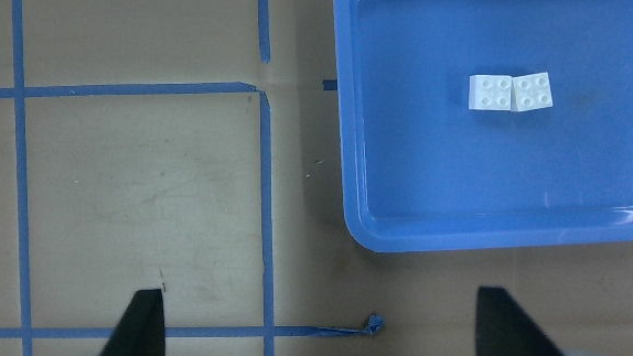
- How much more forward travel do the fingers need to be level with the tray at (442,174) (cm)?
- 33 cm or so.
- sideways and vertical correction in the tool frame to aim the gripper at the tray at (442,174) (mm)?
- It's 141 mm to the right and 40 mm down.
